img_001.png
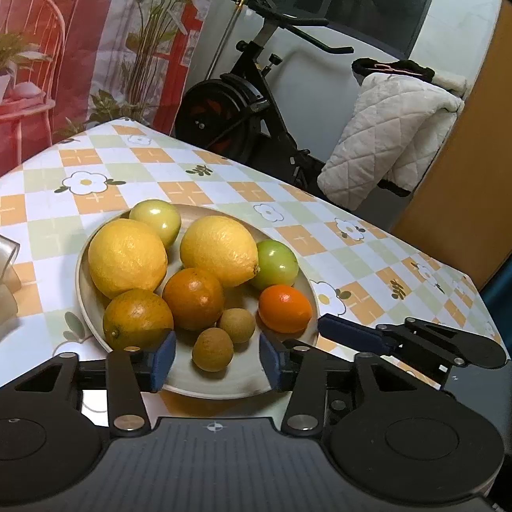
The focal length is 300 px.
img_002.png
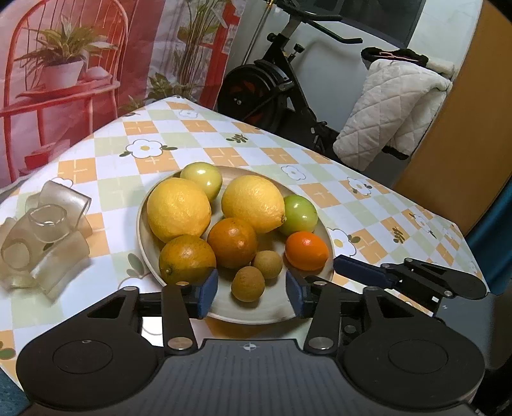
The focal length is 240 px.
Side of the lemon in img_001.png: left.
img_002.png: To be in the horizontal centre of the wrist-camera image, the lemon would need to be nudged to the right.
